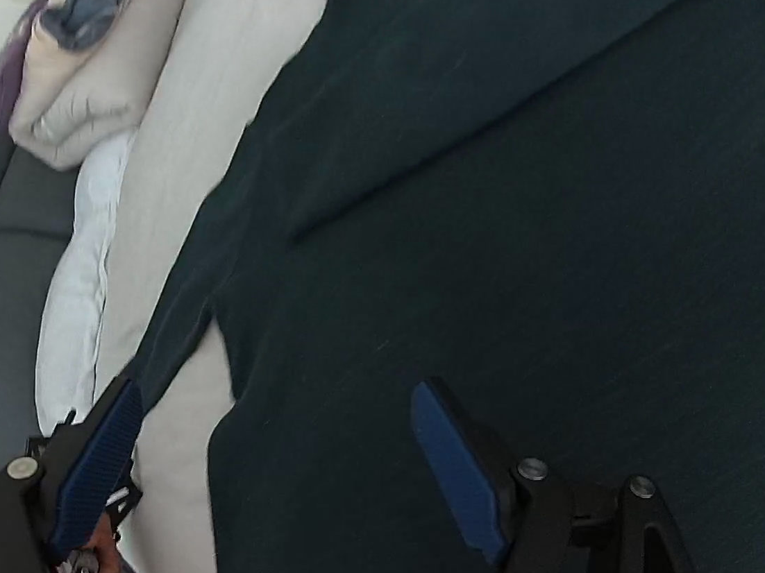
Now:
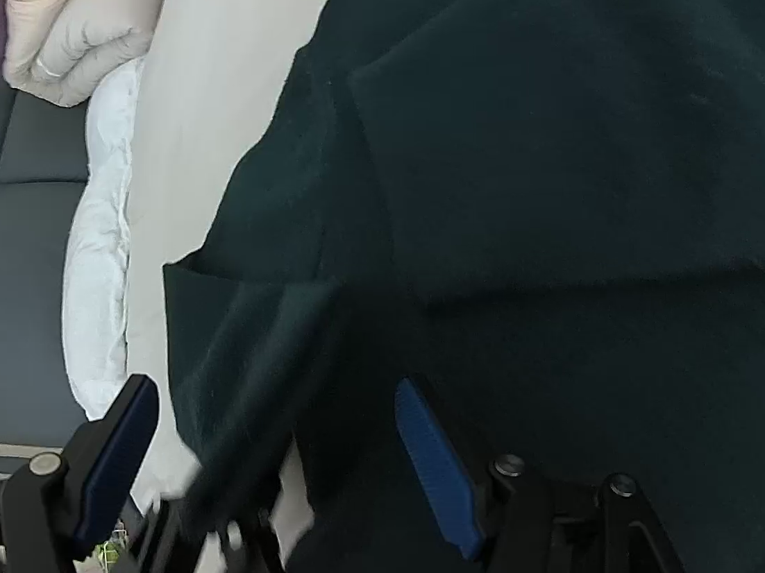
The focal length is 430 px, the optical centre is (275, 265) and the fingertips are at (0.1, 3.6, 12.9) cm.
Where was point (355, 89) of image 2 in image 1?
[271, 142]
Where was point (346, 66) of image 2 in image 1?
[269, 131]
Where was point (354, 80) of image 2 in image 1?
[271, 137]
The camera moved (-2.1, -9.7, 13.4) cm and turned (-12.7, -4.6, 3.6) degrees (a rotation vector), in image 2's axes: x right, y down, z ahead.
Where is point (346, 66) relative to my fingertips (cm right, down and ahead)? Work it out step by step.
Match in image 1: (269, 131)
Lens distortion: too large to triangulate
Depth by eye ≈ 19.3 cm
Right of the camera ≈ 3.5 cm
Down from the camera ≈ -9.8 cm
From the fingertips = (right, down, depth) − fingertips = (3.5, -9.8, 19.3) − (0.1, 3.6, 12.9) = (3.4, -13.4, 6.4) cm
If I closed now, would that point be between the fingertips? no
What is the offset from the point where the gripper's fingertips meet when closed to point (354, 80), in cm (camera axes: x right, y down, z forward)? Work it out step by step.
Match in image 1: (271, 137)
Lens distortion: too large to triangulate
Depth by eye ≈ 17.8 cm
Right of the camera ≈ 3.5 cm
Down from the camera ≈ -8.3 cm
From the fingertips = (right, down, depth) − fingertips = (3.5, -8.3, 17.8) − (0.1, 3.6, 12.9) = (3.4, -11.9, 4.9) cm
If I closed now, would that point be between the fingertips? no
